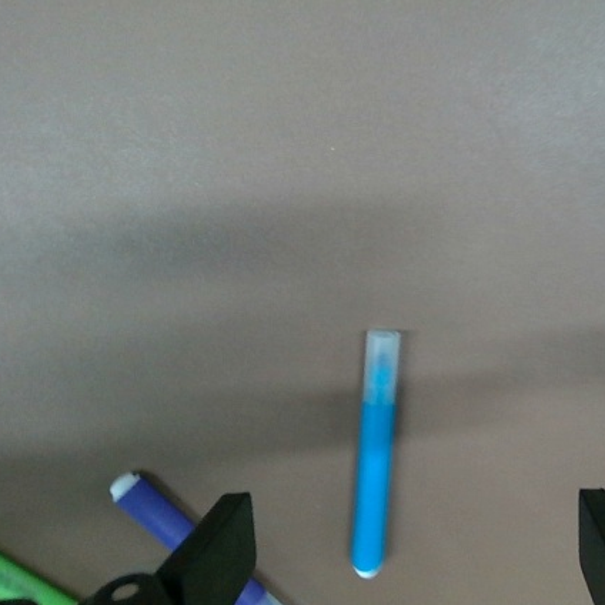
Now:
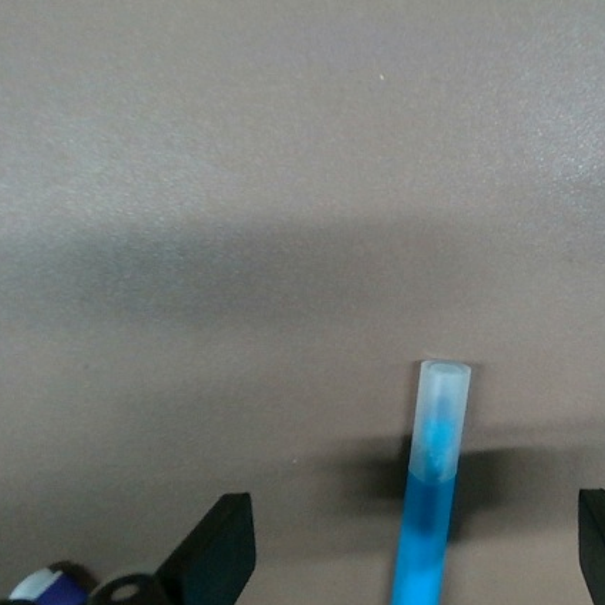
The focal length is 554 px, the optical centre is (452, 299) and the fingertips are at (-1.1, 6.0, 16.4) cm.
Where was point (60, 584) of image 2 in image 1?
[139, 486]
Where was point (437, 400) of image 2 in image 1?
[377, 355]
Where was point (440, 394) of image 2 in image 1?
[379, 351]
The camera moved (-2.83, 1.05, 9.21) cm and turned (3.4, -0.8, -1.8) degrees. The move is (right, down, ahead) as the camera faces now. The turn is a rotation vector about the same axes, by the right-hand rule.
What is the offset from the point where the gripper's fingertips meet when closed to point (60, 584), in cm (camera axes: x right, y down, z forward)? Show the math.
Same point in image 1: (139, 486)
Lens distortion: small
Without the rotation = (139, 486) rotated by (-3.4, 0.8, 1.8) degrees = (136, 512)
Shift in x = 136 - 60 = 76 px
Pixels from centre = 136 - 452 = -316 px
Depth = (focal length · move right - pixels from centre · move ahead) / shift = (554 · (-2.83) - (-316) · 9.21) / 76 = (-1567.82 - (-2910.36)) / 76 = 1342.54 / 76 = 17.7 cm
Right of the camera ≈ -12.7 cm
Down from the camera ≈ 9.3 cm
Offset = (right, down, depth) - fingertips = (-12.7, 9.3, 17.7) - (-1.1, 6.0, 16.4) = (-11.6, 3.3, 1.3) cm
Is that point where the fingertips would close? no
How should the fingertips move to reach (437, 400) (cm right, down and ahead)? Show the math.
Same point in image 1: (377, 355)
Lens distortion: small
Without the rotation = (377, 355) rotated by (-3.4, 0.8, 1.8) degrees = (382, 386)
Shift in x = 382 - 437 = -55 px
Pixels from centre = 382 - 452 = -70 px
Depth = (focal length · move right - pixels from centre · move ahead) / shift = (554 · (-2.83) - (-70) · 9.21) / (-55) = (-1567.82 - (-644.7)) / (-55) = -923.12 / (-55) = 16.8 cm
Right of the camera = (x - centre x) · depth / focal length = (437 - 452) · 16.8 / 554 = -0.5 cm
Down from the camera = (y - centre y) · depth / focal length = (400 - 299) · 16.8 / 554 = 3.1 cm
Offset = (right, down, depth) - fingertips = (-0.5, 3.1, 16.8) - (-1.1, 6.0, 16.4) = (0.6, -2.9, 0.4) cm
Is that point where the fingertips would close? no
